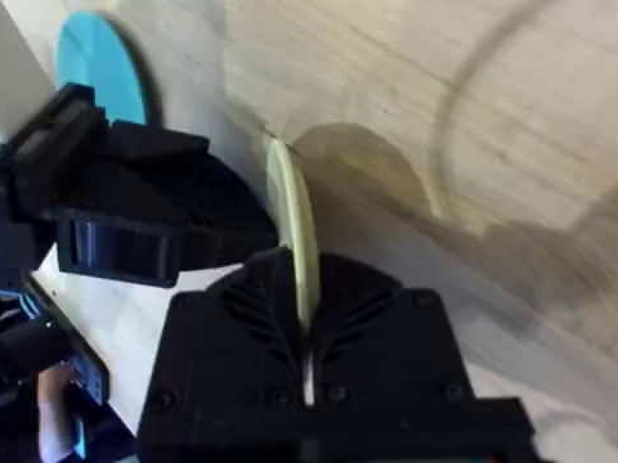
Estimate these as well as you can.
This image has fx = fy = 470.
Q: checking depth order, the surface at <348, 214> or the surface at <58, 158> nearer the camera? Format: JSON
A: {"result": "surface at <58, 158>"}
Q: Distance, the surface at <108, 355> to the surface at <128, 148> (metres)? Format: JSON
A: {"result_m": 0.362}
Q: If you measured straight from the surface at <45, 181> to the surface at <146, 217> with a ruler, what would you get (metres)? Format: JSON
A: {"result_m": 0.040}
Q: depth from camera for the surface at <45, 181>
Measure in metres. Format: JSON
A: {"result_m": 0.180}
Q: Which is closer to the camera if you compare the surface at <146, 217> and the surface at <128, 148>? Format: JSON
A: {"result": "surface at <146, 217>"}
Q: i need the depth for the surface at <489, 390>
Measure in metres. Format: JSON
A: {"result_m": 0.211}
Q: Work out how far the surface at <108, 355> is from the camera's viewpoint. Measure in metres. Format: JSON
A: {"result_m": 0.514}
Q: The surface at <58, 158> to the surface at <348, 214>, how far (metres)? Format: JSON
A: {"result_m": 0.129}
